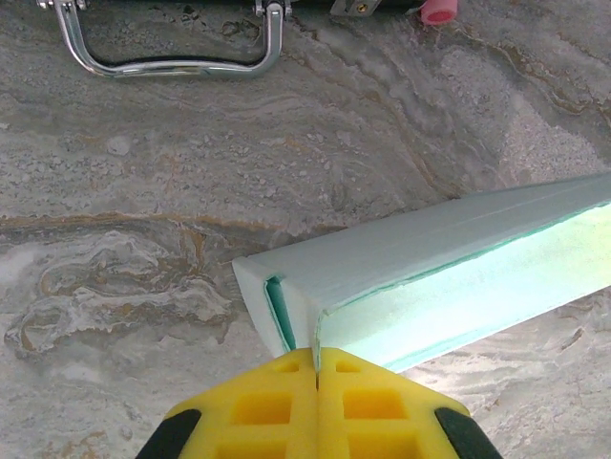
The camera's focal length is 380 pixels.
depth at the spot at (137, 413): 0.190 m
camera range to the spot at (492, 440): 0.248 m
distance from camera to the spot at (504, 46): 0.266 m
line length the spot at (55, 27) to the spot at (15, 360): 0.165 m
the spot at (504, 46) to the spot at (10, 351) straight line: 0.352 m
